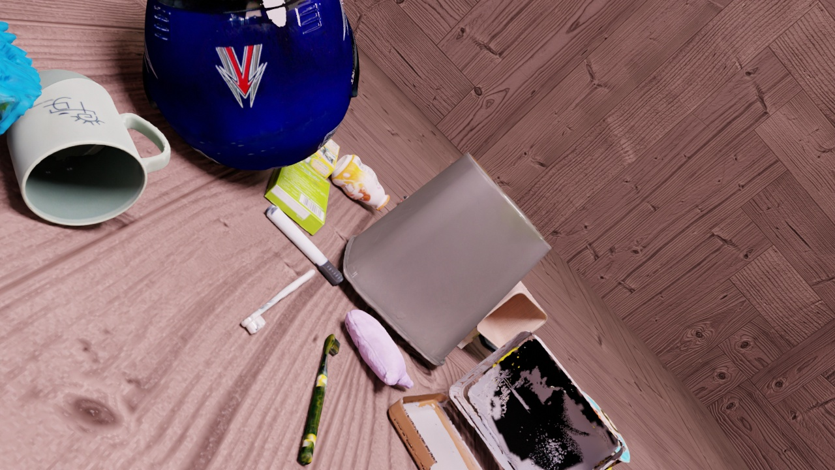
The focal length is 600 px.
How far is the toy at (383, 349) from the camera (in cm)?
68.0
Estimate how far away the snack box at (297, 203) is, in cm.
86.1
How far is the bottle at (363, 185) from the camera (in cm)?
105.0
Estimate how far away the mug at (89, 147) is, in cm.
47.9
